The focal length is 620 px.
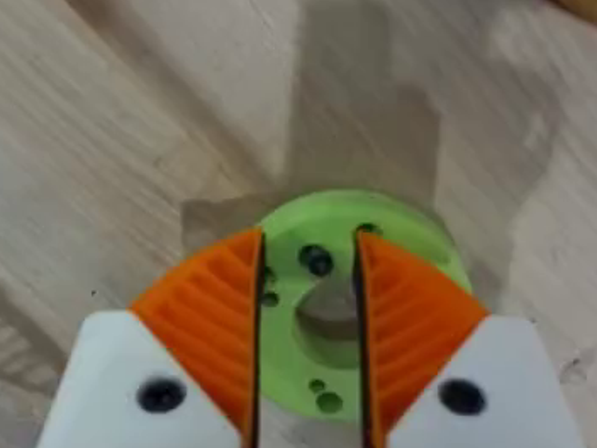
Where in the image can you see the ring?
[329,231]

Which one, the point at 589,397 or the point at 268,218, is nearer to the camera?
the point at 268,218

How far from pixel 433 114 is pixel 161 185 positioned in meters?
0.096

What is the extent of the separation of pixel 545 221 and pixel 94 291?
167mm

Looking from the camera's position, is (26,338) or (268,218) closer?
(268,218)

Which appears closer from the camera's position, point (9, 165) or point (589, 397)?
point (9, 165)

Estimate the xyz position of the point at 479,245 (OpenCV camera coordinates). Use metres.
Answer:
(0.064, 0.008, 0.221)

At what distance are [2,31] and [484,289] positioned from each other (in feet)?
0.613

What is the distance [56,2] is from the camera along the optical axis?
0.195 metres

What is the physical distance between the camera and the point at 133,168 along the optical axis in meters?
0.216

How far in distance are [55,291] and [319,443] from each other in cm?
12.5

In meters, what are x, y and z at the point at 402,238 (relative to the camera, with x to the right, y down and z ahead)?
(0.034, 0.005, 0.202)

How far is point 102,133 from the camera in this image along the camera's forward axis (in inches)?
8.30

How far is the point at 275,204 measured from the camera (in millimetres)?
219

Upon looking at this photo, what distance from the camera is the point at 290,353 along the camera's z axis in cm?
22.4

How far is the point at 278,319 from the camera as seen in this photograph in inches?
8.55

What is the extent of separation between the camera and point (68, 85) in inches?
8.07

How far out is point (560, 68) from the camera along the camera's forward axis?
0.645 feet
